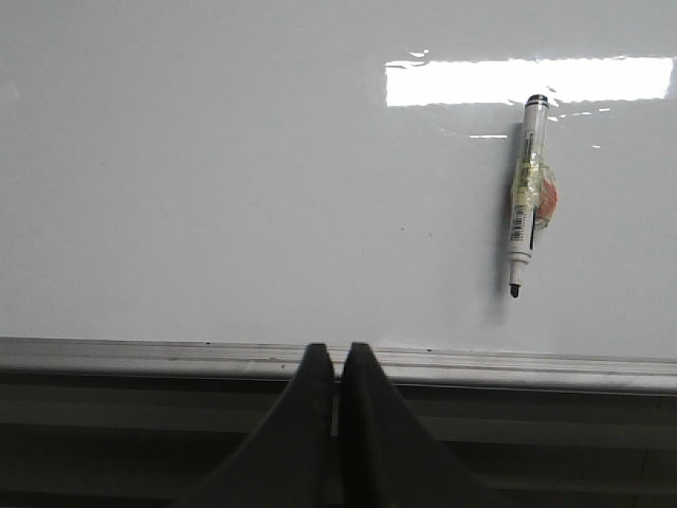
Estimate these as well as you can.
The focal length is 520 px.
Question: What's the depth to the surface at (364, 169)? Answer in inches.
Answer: Maybe 13.9 in.

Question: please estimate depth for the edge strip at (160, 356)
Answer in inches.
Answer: Roughly 12.8 in.

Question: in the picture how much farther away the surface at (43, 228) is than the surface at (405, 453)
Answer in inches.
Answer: The gap is 10.7 in.

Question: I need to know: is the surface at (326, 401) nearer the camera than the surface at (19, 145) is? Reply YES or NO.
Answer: YES.

